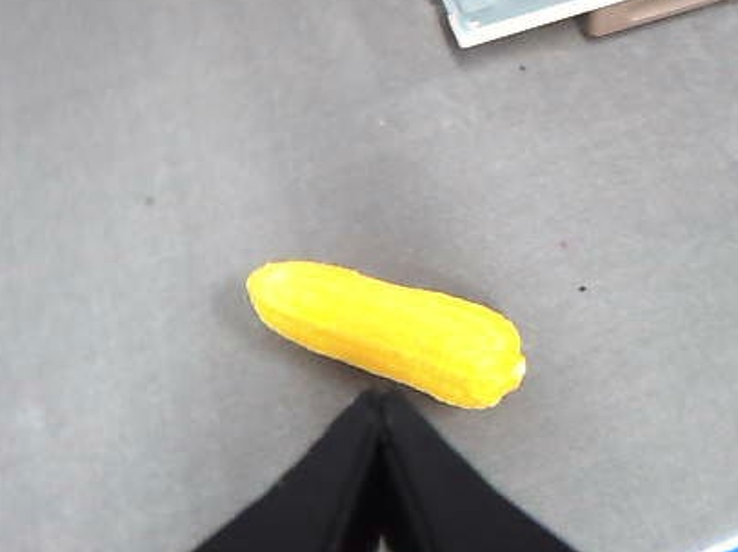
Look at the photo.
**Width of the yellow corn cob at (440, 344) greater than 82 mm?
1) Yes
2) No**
2

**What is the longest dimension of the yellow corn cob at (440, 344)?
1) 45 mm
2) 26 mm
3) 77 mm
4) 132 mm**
4

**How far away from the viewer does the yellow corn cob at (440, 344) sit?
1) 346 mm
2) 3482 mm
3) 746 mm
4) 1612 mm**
1

